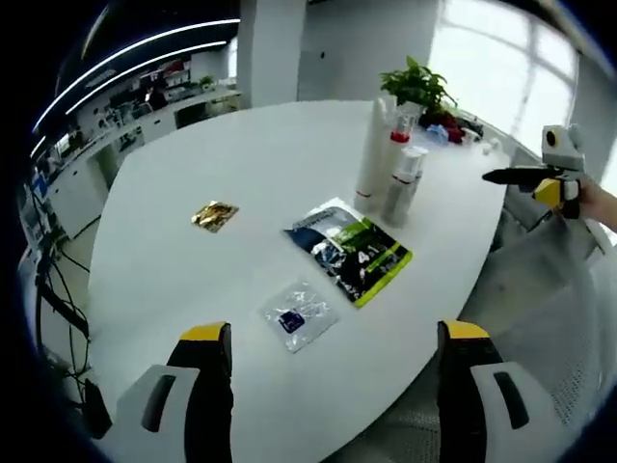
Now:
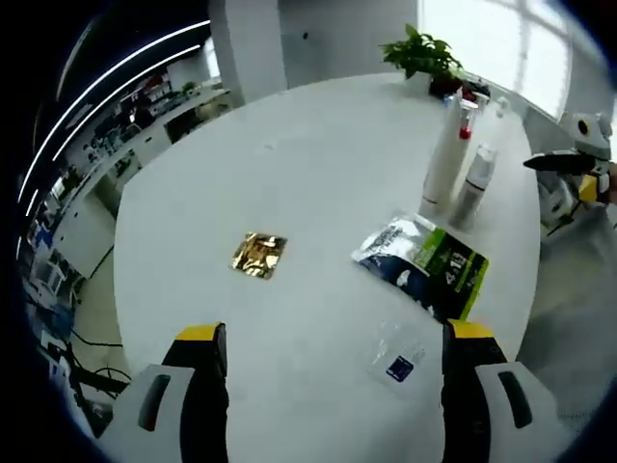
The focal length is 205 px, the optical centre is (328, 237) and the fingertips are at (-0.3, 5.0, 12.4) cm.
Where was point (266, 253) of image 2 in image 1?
[219, 215]
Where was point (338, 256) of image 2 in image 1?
[274, 226]
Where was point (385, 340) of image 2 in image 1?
[286, 296]
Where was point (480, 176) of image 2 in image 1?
[404, 170]
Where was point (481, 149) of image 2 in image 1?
[410, 149]
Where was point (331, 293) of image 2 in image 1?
[257, 250]
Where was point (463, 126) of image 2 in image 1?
[398, 131]
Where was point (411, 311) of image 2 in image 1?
[317, 276]
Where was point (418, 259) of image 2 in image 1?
[336, 237]
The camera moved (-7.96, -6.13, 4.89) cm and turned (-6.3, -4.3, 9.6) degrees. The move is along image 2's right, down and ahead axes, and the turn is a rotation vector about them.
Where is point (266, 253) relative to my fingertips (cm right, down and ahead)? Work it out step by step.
Same point in image 1: (219, 215)
Lens distortion: large, but it mostly cancels out here
Corrected for the turn = (219, 215) rotated by (6.3, 4.3, -9.6) degrees = (233, 210)
Parallax in y = 210 - 253 = -43 px
Pixels from centre = 210 - 237 = -27 px
Depth = (focal length * move down - pixels from centre * move ahead) / parallax = (205 * (-6.13) - (-27) * 4.89) / (-43) = (-1256.65 - (-132.03)) / (-43) = -1124.62 / (-43) = 26.2 cm
Right of the camera: about -8.3 cm
Down from the camera: about 2.1 cm
Offset = (right, down, depth) - fingertips = (-8.3, 2.1, 26.2) - (-0.3, 5.0, 12.4) = (-8.0, -2.9, 13.8) cm
Would the fingertips close on that exact spot? no
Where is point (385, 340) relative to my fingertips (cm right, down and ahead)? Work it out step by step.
Same point in image 1: (286, 296)
Lens distortion: too large to triangulate
Depth by eye: about 18.4 cm
Right of the camera: about 5.8 cm
Down from the camera: about 10.6 cm
Offset = (right, down, depth) - fingertips = (5.8, 10.6, 18.4) - (-0.3, 5.0, 12.4) = (6.1, 5.6, 6.0) cm
Would the fingertips close on that exact spot? no
